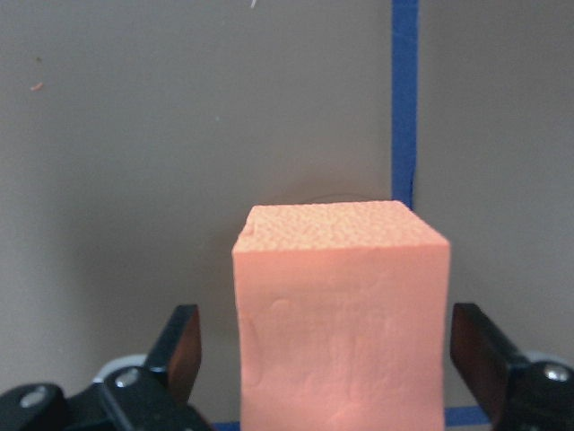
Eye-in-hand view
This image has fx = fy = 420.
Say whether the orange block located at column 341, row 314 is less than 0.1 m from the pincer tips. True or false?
True.

